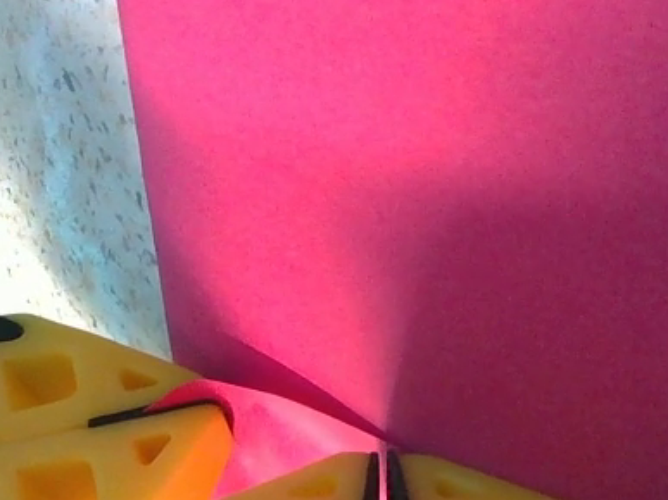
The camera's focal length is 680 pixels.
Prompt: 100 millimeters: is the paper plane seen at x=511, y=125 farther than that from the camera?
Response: No.

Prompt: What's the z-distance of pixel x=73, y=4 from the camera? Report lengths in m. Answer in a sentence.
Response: The camera sees pixel x=73, y=4 at a depth of 0.123 meters.

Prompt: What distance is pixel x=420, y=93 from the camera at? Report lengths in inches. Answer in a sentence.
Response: The distance from the camera to pixel x=420, y=93 is 2.7 inches.

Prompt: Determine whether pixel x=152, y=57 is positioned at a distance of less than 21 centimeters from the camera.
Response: Yes.

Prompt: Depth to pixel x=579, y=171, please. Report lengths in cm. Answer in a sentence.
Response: The estimated depth of pixel x=579, y=171 from the camera is 5.9 centimeters.

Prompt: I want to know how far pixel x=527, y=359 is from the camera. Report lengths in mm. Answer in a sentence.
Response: From where the picture was taken, pixel x=527, y=359 is about 70 millimeters away.

